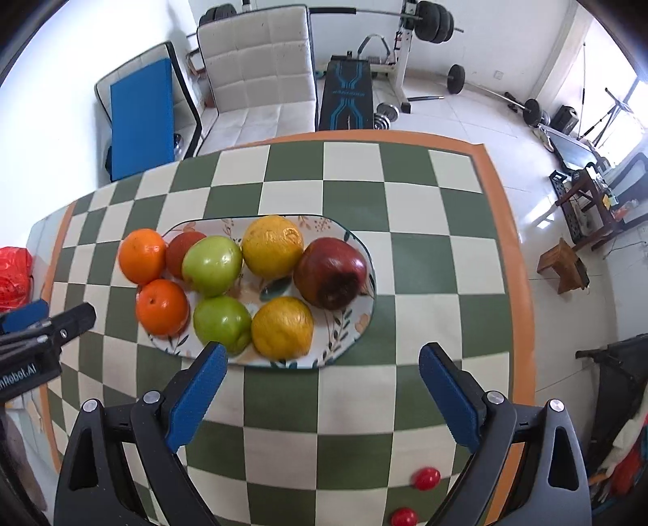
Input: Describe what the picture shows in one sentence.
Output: A plate of assorted fruit sits on a green and white checkered table in front of black robot grippers, with white chairs and exercise equipment in the background.
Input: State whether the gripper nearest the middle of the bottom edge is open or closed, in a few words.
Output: It is open.
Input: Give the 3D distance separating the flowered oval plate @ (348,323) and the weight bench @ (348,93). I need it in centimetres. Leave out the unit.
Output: 145.5
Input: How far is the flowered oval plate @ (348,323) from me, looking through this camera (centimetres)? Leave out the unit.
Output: 24.1
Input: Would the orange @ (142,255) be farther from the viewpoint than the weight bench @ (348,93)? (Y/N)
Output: N
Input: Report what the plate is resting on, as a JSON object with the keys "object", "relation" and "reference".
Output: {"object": "plate", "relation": "on", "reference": "table"}
